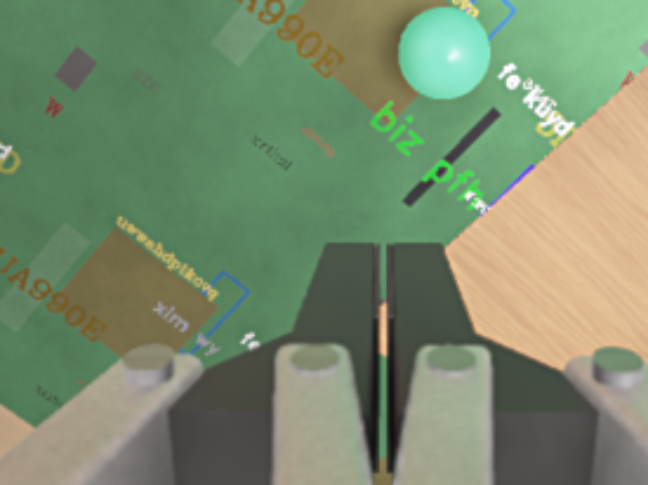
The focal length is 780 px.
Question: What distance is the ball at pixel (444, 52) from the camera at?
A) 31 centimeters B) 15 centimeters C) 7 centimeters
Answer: A)

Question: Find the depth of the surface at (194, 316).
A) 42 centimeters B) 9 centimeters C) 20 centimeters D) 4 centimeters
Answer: A)

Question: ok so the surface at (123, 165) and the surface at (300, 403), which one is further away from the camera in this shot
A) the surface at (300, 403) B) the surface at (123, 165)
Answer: B)

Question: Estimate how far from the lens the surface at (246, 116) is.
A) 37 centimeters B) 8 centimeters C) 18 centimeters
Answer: A)

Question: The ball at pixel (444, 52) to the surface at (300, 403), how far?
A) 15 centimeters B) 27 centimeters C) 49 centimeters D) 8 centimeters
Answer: B)

